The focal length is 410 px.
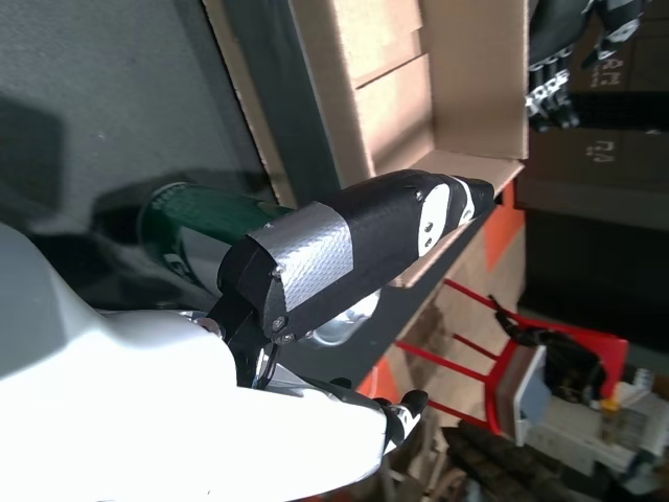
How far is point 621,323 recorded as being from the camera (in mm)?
2784

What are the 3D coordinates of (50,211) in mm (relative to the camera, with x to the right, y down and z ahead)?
(-134, -19, 190)

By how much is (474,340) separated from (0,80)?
9.318 feet

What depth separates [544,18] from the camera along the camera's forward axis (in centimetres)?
33.1

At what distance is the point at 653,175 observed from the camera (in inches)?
79.93

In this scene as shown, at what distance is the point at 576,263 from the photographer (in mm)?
2779

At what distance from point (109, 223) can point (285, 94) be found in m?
0.113

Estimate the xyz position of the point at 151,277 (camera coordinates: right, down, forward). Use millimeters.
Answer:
(-107, 14, 235)

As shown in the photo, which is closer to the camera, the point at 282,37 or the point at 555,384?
the point at 282,37

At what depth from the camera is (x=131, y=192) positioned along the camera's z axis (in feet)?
0.706

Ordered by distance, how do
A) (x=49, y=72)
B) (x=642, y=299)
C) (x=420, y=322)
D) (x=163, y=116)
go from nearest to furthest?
(x=49, y=72), (x=163, y=116), (x=420, y=322), (x=642, y=299)

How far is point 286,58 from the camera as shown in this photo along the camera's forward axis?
0.198 m

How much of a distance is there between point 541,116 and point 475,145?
0.296 feet

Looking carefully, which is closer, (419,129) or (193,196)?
(193,196)

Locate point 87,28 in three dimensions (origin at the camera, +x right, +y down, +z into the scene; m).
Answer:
(-0.114, -0.102, 0.185)

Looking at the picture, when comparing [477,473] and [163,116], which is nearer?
[163,116]

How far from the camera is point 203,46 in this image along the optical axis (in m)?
0.226

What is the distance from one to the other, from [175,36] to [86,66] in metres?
0.049

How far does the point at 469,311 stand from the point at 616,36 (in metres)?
2.364

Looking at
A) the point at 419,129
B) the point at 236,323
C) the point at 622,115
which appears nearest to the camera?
the point at 236,323

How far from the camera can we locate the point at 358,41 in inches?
11.38

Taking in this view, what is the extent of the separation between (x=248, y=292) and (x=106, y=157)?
0.153 metres

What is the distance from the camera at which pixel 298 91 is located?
207mm
